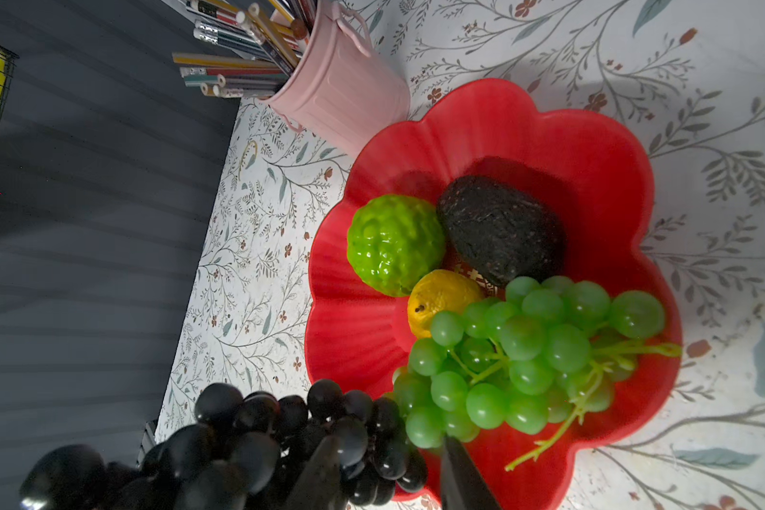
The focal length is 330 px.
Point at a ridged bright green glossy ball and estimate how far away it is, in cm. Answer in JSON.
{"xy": [394, 242], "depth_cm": 21.4}
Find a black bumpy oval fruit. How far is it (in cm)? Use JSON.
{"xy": [501, 228], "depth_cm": 17.6}
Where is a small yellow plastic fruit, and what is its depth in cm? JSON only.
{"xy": [439, 294], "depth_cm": 19.8}
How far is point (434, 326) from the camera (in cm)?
17.2
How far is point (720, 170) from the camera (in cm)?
16.6
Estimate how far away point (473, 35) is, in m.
0.28
